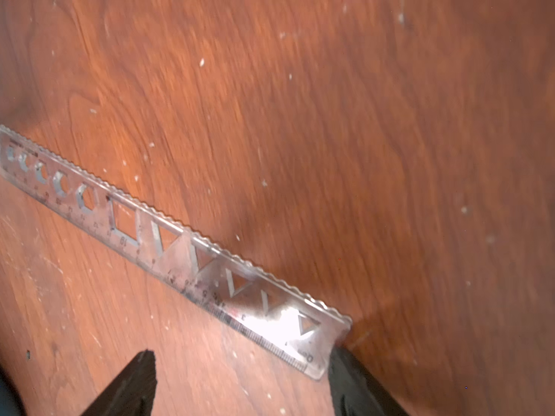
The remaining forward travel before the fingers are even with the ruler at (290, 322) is 0.9 cm.
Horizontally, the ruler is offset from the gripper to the right.
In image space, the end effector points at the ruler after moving up.
